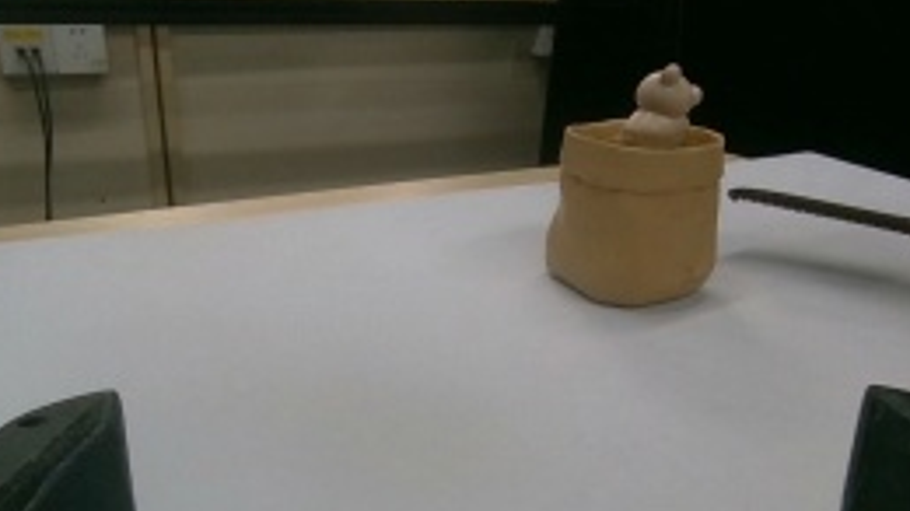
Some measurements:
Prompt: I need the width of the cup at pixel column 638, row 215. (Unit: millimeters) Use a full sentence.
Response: The cup at pixel column 638, row 215 measures 75 millimeters across.

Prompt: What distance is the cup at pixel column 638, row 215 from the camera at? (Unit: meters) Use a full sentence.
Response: The estimated depth of the cup at pixel column 638, row 215 from the camera is 0.346 meters.

